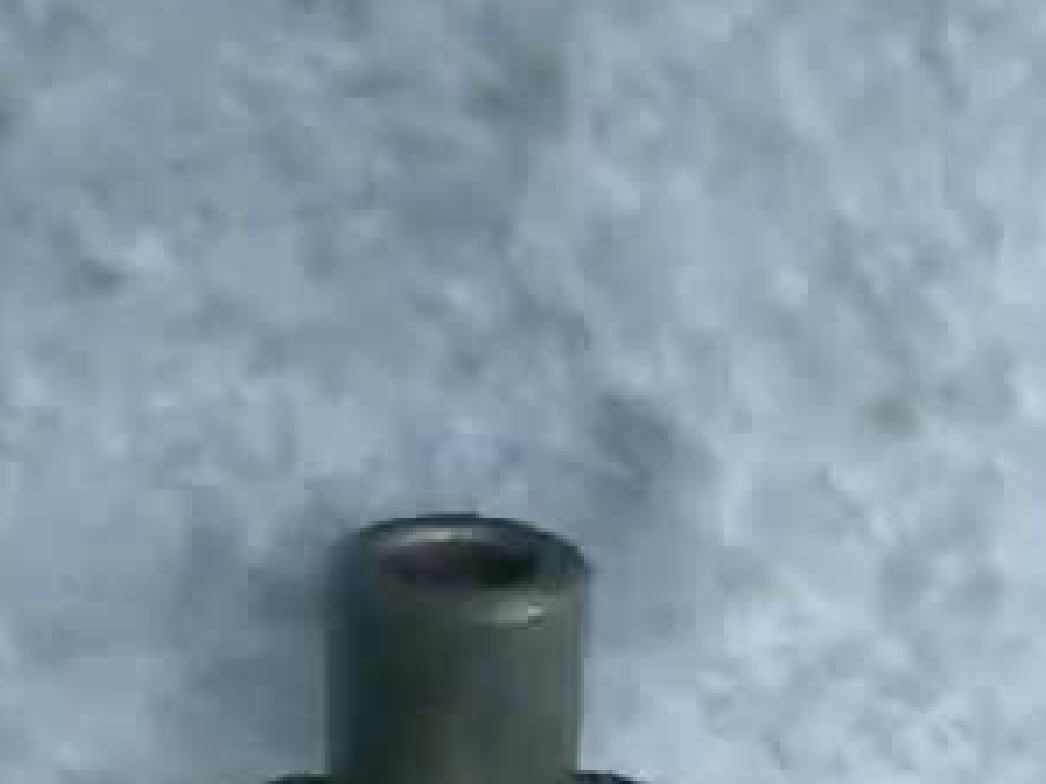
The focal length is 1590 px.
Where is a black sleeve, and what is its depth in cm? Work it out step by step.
Position in the image: (453, 670)
Edges: (331, 766), (572, 779)
Size in the image = √((572 - 331)² + (779 - 766)²) = 241 px
Real size ≈ 1.7 cm
Distance = focal length · real size / size in the image = 1590 · 1.7 / 241 = 11.2 cm
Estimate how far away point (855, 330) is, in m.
0.116
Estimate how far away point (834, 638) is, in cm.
12.6
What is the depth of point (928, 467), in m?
0.121
